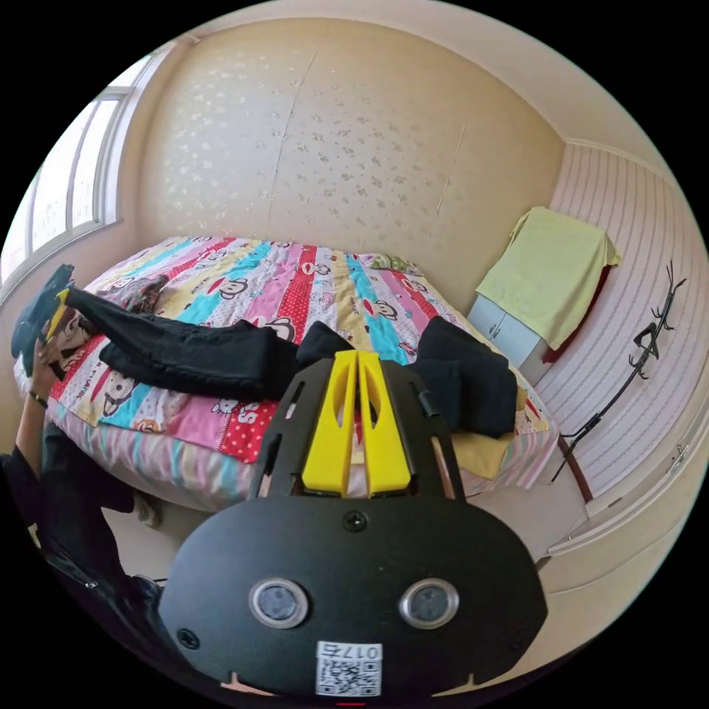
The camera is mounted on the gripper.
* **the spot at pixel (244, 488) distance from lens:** 11.6 in
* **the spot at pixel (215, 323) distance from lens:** 22.9 in
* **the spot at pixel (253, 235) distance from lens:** 56.2 in
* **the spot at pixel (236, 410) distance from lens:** 14.5 in
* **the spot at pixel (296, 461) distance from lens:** 2.5 in
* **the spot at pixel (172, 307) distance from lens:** 22.2 in
